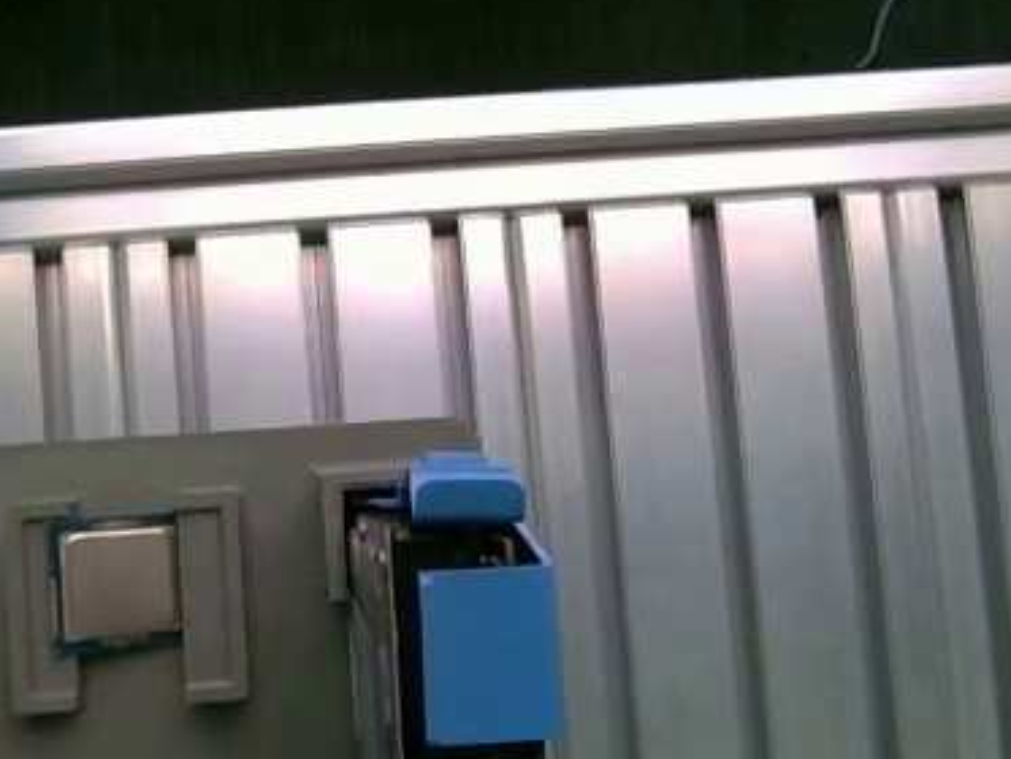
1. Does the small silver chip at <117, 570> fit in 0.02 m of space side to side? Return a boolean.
False
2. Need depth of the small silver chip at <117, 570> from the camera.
Approx. 11.7 in.
